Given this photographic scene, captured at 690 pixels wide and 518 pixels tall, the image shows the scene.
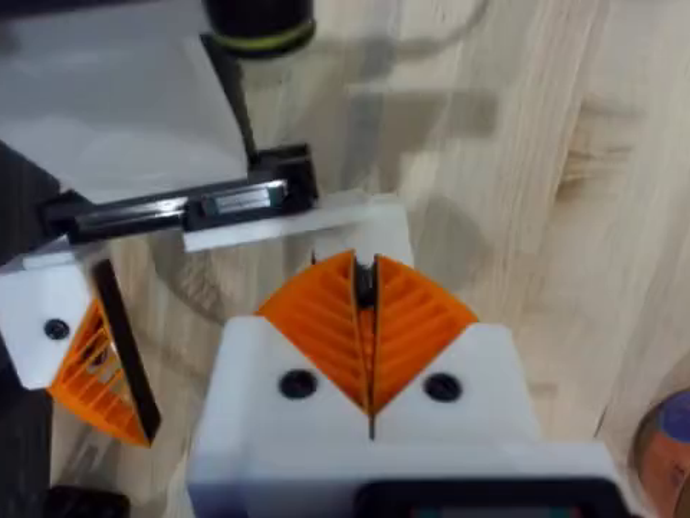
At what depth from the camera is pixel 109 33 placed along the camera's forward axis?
103 mm

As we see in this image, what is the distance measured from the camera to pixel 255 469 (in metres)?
0.103

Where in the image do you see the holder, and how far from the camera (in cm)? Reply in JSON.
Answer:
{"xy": [321, 223], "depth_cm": 19.9}

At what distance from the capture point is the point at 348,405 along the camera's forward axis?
123 mm

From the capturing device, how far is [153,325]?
0.417 metres

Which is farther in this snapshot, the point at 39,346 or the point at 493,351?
the point at 39,346

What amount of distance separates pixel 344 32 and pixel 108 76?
267 millimetres

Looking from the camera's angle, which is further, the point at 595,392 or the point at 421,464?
the point at 595,392

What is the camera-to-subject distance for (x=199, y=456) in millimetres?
112

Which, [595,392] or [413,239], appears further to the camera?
[595,392]

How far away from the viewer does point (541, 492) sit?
94 mm

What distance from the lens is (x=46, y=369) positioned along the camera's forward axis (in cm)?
22.8

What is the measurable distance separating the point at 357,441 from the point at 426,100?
11.85 inches

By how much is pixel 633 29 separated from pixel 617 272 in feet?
0.573

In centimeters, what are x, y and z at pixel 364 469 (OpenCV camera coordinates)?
(0.4, 4.0, 10.0)

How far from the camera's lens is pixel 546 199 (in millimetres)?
385

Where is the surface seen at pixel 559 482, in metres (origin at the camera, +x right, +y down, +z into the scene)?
(0.039, 0.041, 0.096)

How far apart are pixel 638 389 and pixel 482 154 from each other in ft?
0.777
